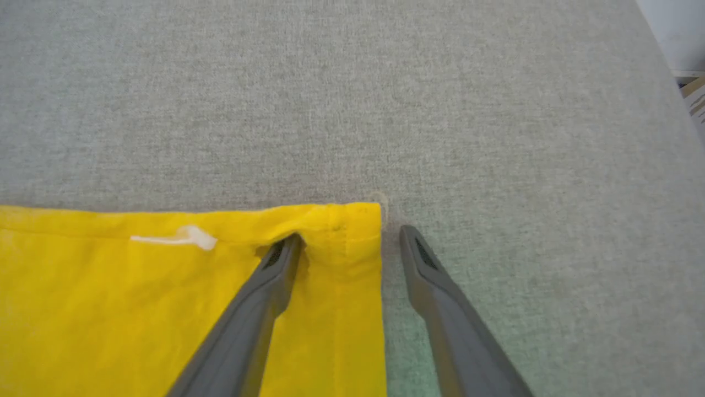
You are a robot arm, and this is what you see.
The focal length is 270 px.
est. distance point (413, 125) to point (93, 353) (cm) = 14.2
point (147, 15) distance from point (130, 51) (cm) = 2.4
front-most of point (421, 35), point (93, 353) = point (93, 353)
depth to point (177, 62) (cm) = 12.1
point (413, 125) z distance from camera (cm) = 11.8
